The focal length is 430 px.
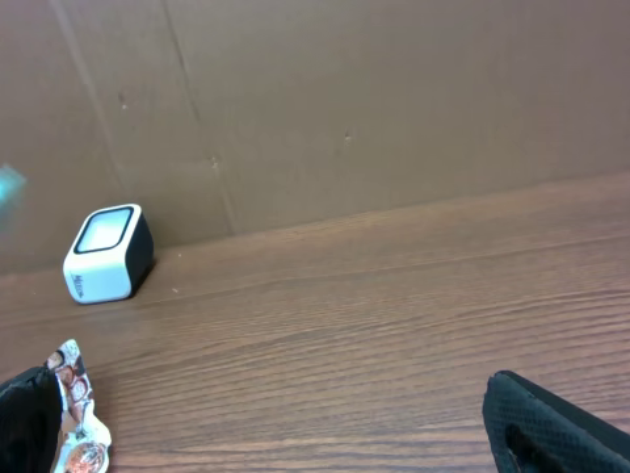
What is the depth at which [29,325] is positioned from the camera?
0.522m

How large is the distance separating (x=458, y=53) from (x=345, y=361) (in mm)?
400

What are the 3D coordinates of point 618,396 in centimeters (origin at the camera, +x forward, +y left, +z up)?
(29.3, -19.8, -10.4)

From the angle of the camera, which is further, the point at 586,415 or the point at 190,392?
the point at 190,392

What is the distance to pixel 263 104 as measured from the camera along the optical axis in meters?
0.565

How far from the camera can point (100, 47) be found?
0.534 meters

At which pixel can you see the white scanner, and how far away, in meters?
[108,252], 0.518 meters

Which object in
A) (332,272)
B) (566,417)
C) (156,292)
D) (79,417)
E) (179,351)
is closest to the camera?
(566,417)

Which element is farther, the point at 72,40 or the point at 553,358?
the point at 72,40

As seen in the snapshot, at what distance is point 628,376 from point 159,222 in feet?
1.907

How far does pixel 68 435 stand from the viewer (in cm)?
31.8

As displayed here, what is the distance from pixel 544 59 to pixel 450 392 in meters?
0.431

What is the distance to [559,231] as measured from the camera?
487 mm

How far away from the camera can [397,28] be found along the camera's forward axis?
0.521m

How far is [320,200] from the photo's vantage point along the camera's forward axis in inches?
24.54

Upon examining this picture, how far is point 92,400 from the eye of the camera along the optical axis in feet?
1.129

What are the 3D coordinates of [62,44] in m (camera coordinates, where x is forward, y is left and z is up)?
(0.532, 0.333, 0.254)

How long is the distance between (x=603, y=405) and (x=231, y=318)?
321 millimetres
